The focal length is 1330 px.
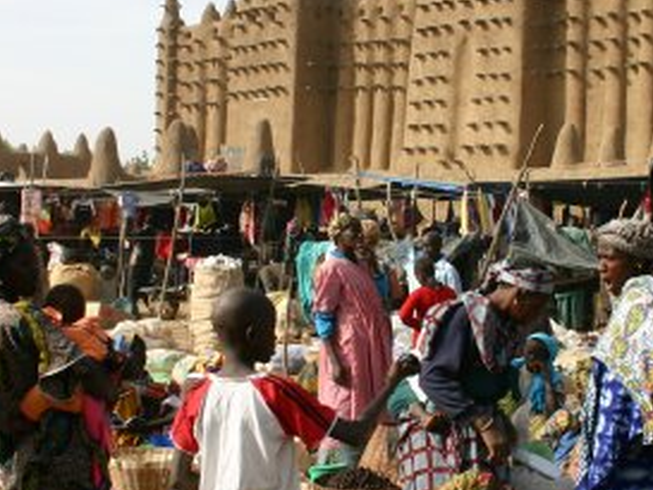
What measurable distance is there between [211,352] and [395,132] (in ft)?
77.3

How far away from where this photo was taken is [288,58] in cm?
3735

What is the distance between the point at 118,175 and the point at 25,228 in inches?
1023

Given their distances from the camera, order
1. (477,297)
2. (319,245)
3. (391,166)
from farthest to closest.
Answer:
(391,166) > (319,245) > (477,297)

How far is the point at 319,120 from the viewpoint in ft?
124

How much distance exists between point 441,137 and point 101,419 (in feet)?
93.5

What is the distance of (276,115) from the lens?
3789 centimetres

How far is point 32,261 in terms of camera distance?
14.1 ft

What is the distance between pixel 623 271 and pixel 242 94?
35.9 meters

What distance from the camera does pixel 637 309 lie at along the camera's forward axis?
392 centimetres

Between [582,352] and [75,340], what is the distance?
27.0 feet

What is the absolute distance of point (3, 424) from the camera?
4198 mm

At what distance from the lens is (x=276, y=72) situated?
3809cm

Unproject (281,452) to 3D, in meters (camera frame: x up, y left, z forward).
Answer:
(-0.58, 0.13, 3.72)

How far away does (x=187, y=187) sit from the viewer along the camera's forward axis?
2120 cm

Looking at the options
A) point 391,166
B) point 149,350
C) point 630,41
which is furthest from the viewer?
point 391,166

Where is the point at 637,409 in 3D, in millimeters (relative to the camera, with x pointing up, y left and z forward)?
(-494, -932, 3949)

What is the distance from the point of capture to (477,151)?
103ft

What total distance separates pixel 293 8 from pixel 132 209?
1787 centimetres

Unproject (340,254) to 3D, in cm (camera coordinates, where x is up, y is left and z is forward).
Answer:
(-5, -8, 739)

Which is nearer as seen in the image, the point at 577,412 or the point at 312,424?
the point at 312,424

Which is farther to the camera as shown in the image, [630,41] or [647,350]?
[630,41]
